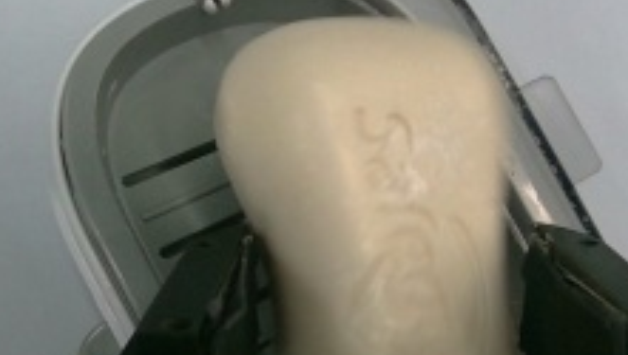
Query: Determine the additional camera distance of the spot at pixel (24,319) over the spot at pixel (223,265).
A) 2.6 centimeters
B) 11.6 centimeters
C) 7.0 centimeters
D) 4.3 centimeters
Result: C) 7.0 centimeters
Query: what depth is the spot at pixel (552,12) at
A) 91.0 centimeters
B) 54.5 centimeters
C) 19.5 centimeters
D) 32.6 centimeters
Result: C) 19.5 centimeters
Query: closer one? the spot at pixel (626,254) / the spot at pixel (217,49)
A) the spot at pixel (626,254)
B) the spot at pixel (217,49)
Result: B) the spot at pixel (217,49)
Query: What is the depth value of the spot at pixel (583,302)?
A) 7.5 centimeters
B) 5.0 centimeters
C) 11.3 centimeters
D) 3.3 centimeters
Result: A) 7.5 centimeters
